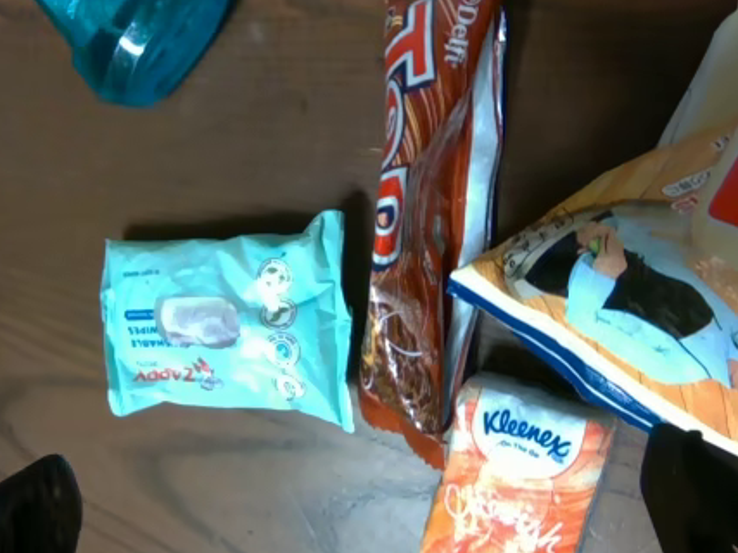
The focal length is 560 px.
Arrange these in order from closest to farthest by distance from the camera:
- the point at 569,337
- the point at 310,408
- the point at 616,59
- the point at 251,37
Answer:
the point at 569,337 → the point at 616,59 → the point at 310,408 → the point at 251,37

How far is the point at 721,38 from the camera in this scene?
174 mm

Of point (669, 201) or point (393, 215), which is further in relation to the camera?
point (393, 215)

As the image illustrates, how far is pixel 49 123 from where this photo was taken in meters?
0.282

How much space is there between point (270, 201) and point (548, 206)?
0.377 ft

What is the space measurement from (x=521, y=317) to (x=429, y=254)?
0.041 meters

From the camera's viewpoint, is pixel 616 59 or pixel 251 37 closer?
pixel 616 59

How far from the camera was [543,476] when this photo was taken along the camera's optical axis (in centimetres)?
18.6

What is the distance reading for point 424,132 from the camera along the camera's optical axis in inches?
7.30

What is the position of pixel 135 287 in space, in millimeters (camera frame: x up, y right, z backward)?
(-5, -101, -238)

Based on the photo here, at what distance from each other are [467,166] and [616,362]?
86 millimetres

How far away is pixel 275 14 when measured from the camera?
238mm

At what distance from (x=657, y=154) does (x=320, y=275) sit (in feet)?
0.389

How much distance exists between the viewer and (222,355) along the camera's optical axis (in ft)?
0.735

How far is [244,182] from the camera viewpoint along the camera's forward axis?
0.248 metres

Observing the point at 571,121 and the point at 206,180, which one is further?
the point at 206,180

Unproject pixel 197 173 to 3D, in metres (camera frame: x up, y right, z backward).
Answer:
(0.047, -0.079, -0.256)

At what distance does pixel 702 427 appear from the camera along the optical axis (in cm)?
16.1

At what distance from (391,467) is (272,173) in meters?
0.136

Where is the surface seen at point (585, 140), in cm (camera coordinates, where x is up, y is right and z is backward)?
(4.8, 7.7, -20.4)

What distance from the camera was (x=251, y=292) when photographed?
21.8 cm

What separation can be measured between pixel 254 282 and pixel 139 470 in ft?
0.447

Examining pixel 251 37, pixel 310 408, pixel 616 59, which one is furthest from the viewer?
pixel 251 37
